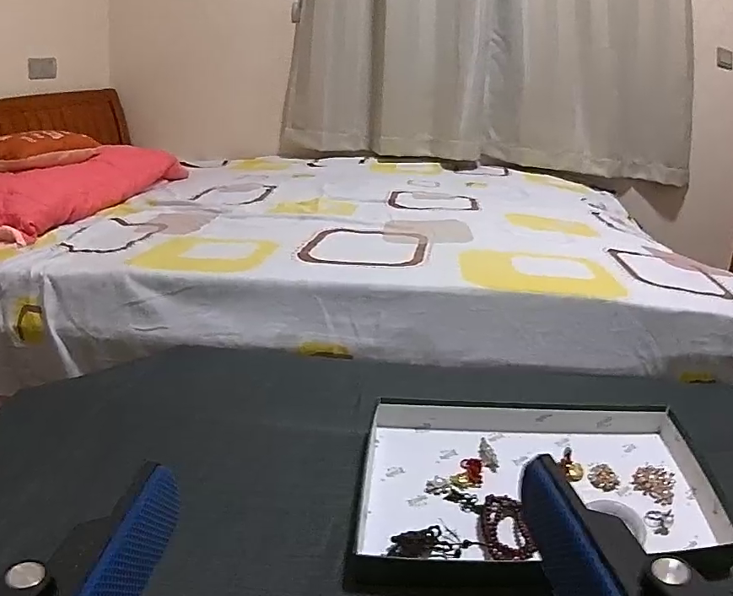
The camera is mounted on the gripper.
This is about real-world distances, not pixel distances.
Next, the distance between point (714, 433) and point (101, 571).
Around 26.0 in.
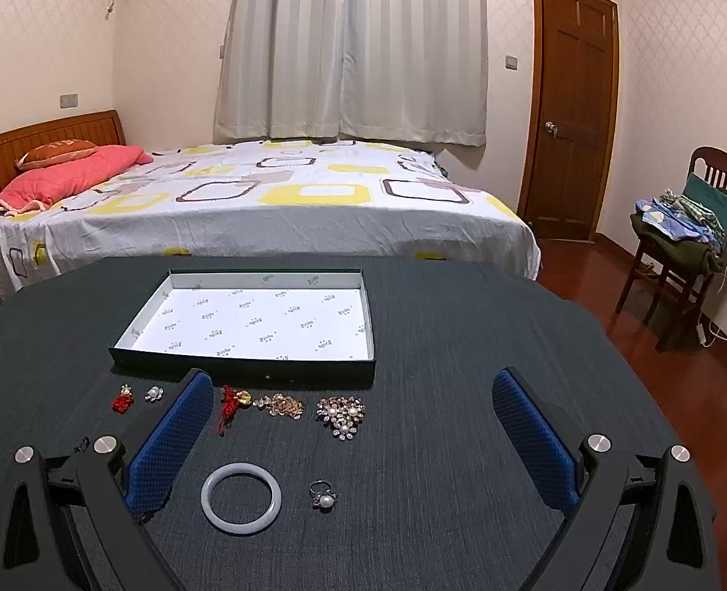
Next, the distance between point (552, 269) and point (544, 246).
Around 16.1 in.
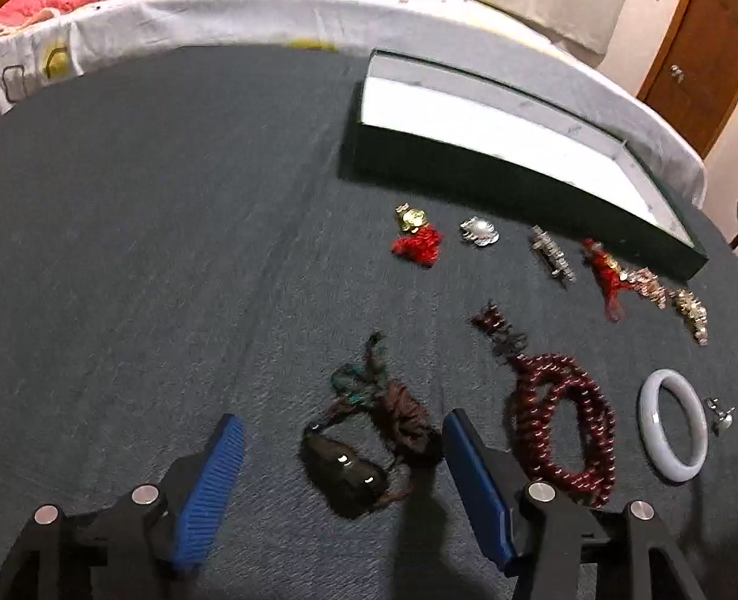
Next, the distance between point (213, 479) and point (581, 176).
Around 14.8 in.
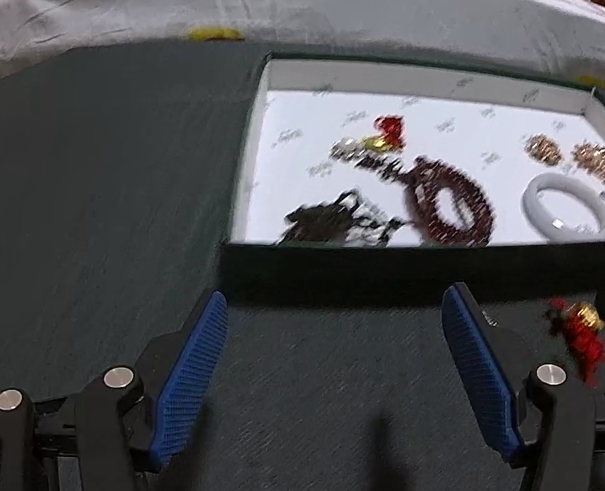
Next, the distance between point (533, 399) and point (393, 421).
Around 3.7 in.
